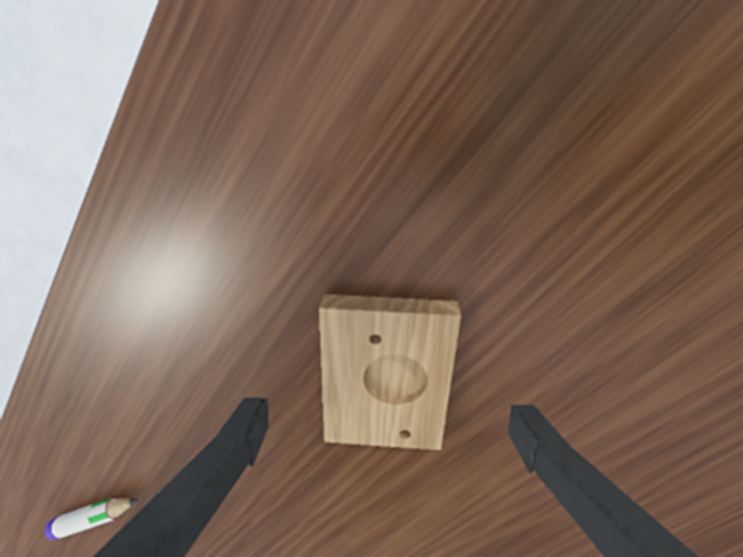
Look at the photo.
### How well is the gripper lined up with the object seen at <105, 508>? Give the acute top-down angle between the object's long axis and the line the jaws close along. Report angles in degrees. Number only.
31

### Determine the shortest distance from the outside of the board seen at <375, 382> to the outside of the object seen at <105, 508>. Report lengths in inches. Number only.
6

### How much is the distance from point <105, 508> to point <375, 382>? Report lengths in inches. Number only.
9

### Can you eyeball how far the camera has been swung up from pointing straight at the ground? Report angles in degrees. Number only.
28

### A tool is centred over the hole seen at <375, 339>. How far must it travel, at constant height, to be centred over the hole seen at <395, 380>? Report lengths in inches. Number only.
1

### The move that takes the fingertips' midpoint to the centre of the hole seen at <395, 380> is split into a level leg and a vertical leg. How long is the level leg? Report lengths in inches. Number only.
2

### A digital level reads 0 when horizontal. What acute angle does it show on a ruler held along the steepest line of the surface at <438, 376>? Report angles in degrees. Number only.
0

